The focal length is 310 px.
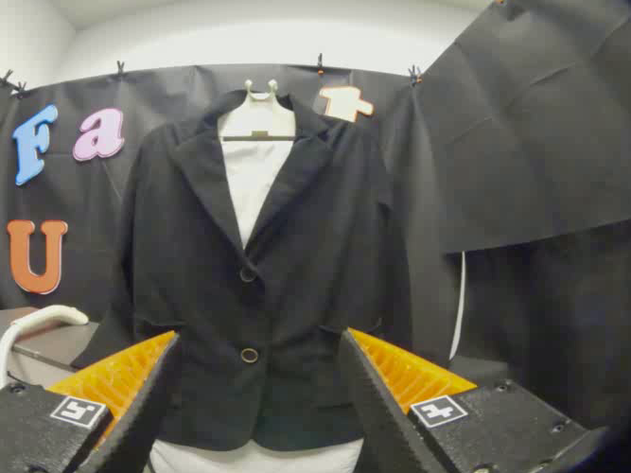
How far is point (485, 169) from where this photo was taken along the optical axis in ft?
2.355

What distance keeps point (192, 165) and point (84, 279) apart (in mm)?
719

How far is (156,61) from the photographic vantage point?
1048 millimetres

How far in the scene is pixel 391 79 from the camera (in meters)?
1.079

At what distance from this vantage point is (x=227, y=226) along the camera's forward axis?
1.270 ft

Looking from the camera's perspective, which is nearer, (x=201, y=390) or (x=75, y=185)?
(x=201, y=390)

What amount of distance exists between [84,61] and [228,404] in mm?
1913

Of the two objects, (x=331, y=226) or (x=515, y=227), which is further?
(x=515, y=227)

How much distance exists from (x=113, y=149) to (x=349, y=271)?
906mm

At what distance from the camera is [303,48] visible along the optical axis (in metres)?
1.088

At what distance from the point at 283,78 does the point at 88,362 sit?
1.141 meters

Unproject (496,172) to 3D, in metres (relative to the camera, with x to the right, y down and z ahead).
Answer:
(0.481, -0.175, 0.676)

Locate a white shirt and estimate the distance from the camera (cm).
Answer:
(250,180), 43.3 cm

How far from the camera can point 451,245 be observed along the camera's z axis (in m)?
0.871

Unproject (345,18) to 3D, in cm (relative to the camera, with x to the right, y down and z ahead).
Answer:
(21.5, -122.9, 113.4)

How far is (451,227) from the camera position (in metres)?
0.877

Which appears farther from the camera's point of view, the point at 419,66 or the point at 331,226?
the point at 419,66

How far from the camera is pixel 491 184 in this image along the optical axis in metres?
0.698
